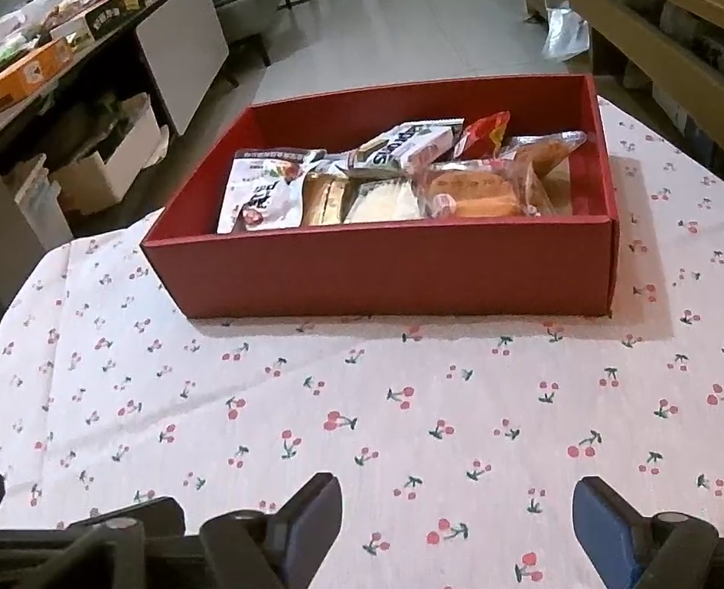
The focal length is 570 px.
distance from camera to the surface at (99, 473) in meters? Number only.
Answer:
0.313
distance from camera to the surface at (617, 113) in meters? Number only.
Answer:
0.464
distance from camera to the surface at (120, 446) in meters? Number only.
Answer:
0.323
